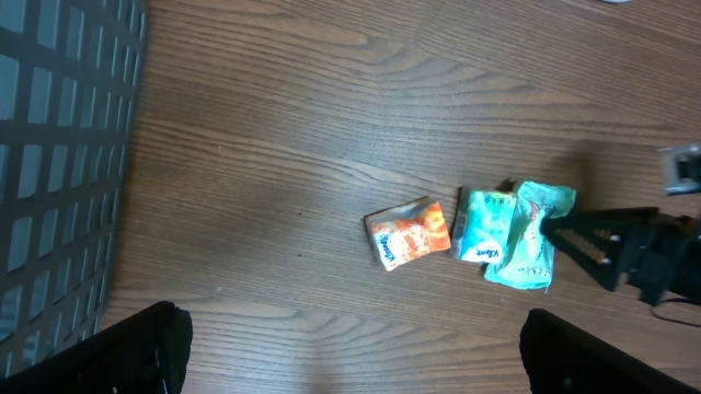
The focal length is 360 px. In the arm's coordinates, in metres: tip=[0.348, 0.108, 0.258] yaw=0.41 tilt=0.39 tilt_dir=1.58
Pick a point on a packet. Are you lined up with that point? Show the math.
Packet: pixel (408, 229)
Where the gripper would land: (309, 204)
Offset right in the image ≈ 0.092 m
Offset up in the image ≈ -0.020 m
Image right, in the arm's axes = (cos(yaw), sin(yaw)) = (cos(0.41), sin(0.41)) = (0.917, 0.399)
Image up, in the arm's axes = (-sin(yaw), cos(yaw)) = (-0.399, 0.917)
Move = offset right × image right + offset up × image up = 0.092 × (0.917, 0.399) + (-0.020) × (-0.399, 0.917) = (0.092, 0.018) m
Target = tip + move = (0.348, 0.108) + (0.092, 0.018) = (0.440, 0.126) m
Distance to move = √(0.092² + 0.018²) = 0.094 m
Lined up (within 0.02 m)? 0.094 ≥ 0.02, so no
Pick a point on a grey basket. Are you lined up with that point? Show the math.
Grey basket: pixel (71, 39)
Where the gripper would land: (309, 204)
Offset right in the image ≈ -0.131 m
Offset up in the image ≈ 0.106 m
Image right, in the arm's axes = (cos(yaw), sin(yaw)) = (cos(0.41), sin(0.41)) = (0.917, 0.399)
Image up, in the arm's axes = (-sin(yaw), cos(yaw)) = (-0.399, 0.917)
Move = offset right × image right + offset up × image up = -0.131 × (0.917, 0.399) + 0.106 × (-0.399, 0.917) = (-0.162, 0.045) m
Target = tip + move = (0.348, 0.108) + (-0.162, 0.045) = (0.186, 0.153) m
Distance to move = √((-0.162)² + 0.045²) = 0.168 m
Lined up (within 0.02 m)? 0.168 ≥ 0.02, so no
